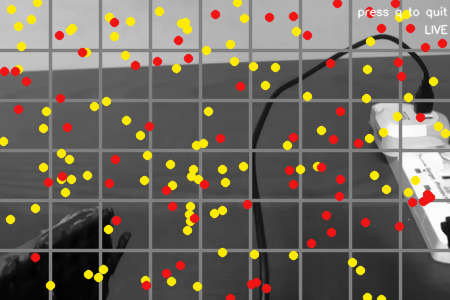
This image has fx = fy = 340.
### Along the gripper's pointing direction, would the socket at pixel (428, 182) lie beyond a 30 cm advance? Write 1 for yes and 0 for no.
0

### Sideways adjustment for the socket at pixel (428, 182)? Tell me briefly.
14.0 cm right, more or less.

